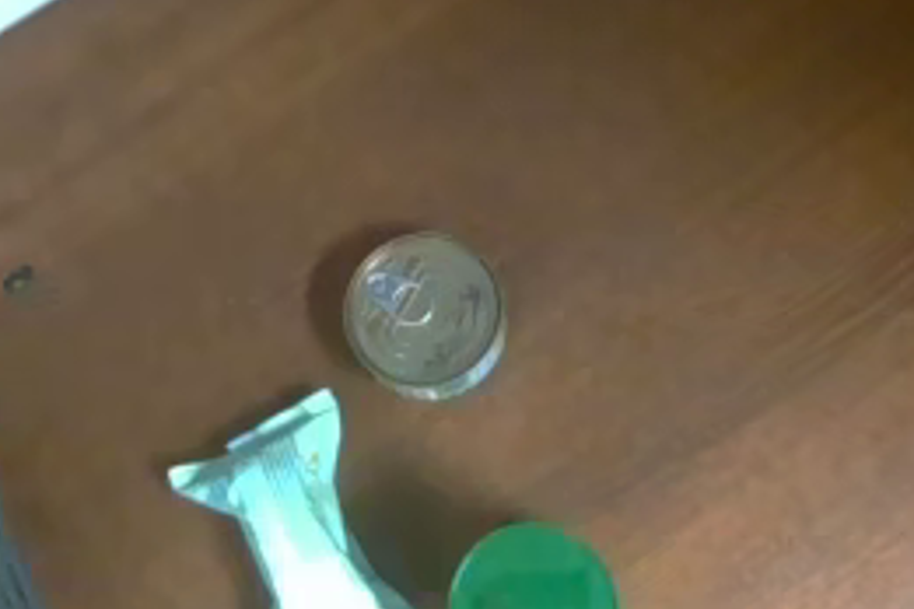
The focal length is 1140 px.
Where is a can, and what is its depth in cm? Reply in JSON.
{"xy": [425, 299], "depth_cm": 54.0}
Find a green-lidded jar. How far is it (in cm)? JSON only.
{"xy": [534, 582], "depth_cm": 43.7}
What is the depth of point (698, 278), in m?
0.56
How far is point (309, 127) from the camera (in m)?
0.62
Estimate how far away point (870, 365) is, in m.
0.53
